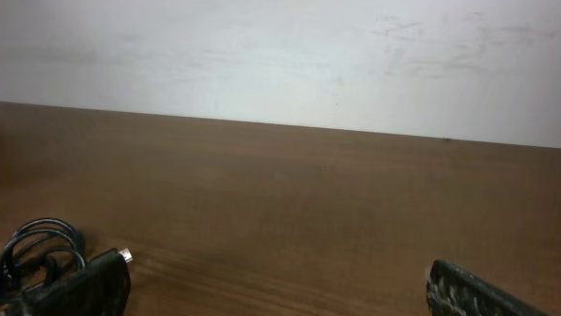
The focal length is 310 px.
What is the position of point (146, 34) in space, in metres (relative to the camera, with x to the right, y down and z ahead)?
(-0.282, -0.259, 0.646)

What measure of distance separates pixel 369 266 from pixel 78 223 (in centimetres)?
35.6

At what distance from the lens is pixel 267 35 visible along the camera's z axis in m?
0.578

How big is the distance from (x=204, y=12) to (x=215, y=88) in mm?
148

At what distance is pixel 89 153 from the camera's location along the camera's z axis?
22.13 inches

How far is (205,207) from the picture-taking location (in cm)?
41.1

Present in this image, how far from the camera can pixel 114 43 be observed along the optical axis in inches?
26.66

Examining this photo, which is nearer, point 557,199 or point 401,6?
point 557,199

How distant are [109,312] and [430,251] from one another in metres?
0.329

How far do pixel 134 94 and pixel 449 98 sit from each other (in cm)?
67.2

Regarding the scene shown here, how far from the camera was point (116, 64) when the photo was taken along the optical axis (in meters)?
0.700

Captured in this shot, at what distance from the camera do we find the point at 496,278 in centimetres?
29.7

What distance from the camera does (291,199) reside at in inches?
16.55

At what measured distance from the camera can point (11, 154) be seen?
1.860 ft

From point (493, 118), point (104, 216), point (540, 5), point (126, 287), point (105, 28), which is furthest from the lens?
point (105, 28)

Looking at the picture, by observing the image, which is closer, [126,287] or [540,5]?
[126,287]

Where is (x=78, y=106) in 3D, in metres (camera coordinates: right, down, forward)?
(-0.525, -0.133, 0.793)
